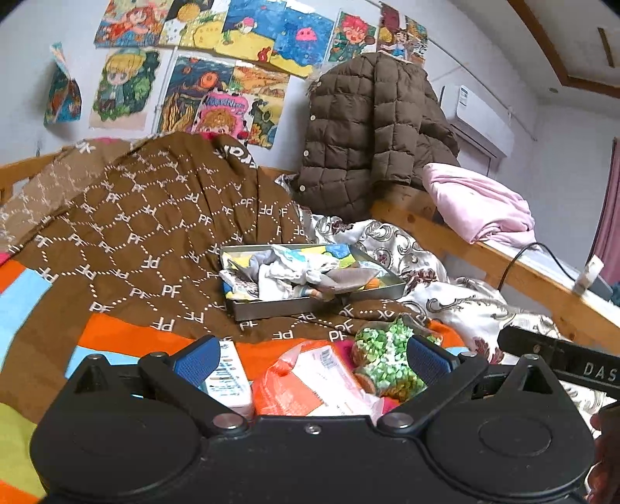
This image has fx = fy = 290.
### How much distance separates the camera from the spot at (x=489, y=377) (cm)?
Its depth is about 8.3 centimeters.

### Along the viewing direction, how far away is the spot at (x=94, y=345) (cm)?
That's 26.4 centimeters.

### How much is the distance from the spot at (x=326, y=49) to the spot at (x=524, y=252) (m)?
roughly 1.206 meters

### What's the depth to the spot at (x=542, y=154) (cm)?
Its depth is about 207.3 centimeters.

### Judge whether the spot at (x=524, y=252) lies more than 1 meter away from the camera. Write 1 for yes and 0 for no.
0

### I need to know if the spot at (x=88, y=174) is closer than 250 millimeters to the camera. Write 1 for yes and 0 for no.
0

